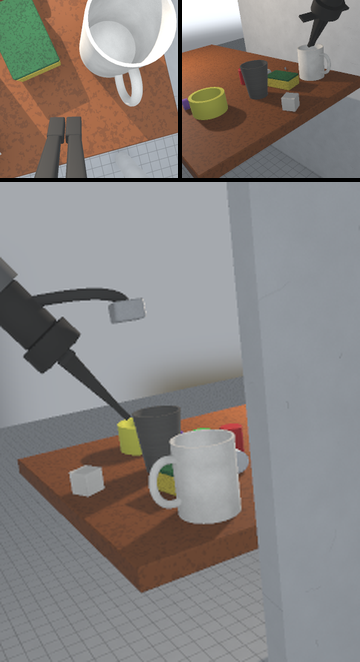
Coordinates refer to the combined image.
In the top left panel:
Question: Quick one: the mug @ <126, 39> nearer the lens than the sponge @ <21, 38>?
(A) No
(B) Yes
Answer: (A)

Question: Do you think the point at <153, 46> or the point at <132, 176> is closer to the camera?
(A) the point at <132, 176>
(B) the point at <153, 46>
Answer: (B)

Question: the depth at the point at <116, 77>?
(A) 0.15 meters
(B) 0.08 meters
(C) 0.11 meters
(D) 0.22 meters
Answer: (D)

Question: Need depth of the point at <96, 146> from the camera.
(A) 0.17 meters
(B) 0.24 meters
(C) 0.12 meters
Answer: (B)

